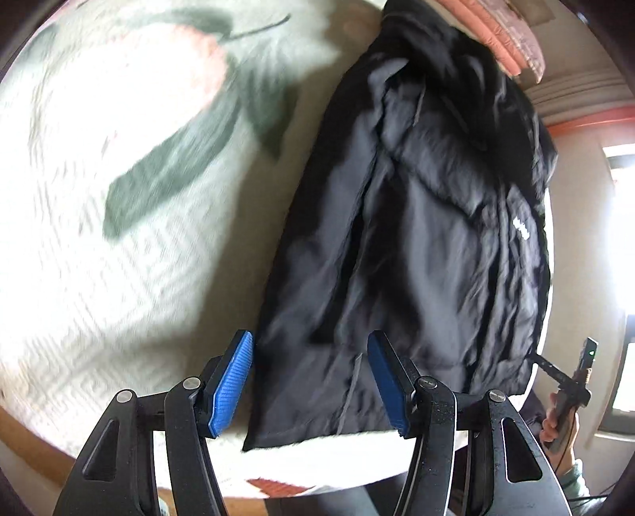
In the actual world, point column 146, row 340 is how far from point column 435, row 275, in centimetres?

27.7 centimeters

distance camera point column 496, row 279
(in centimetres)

29.1 centimeters

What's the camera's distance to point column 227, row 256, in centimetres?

18.7 centimeters

